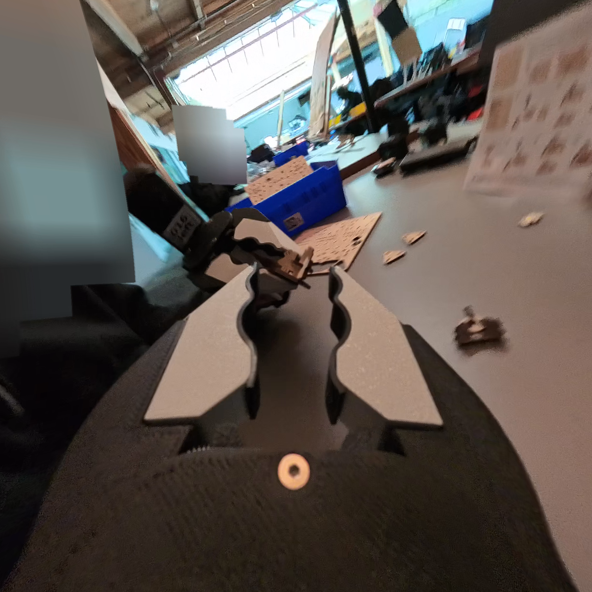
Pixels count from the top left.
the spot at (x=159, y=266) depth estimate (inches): 176.3
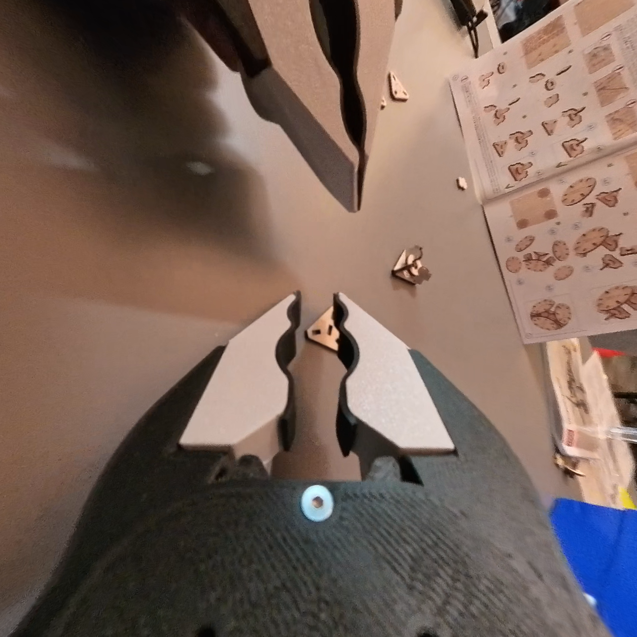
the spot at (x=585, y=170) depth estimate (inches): 11.2
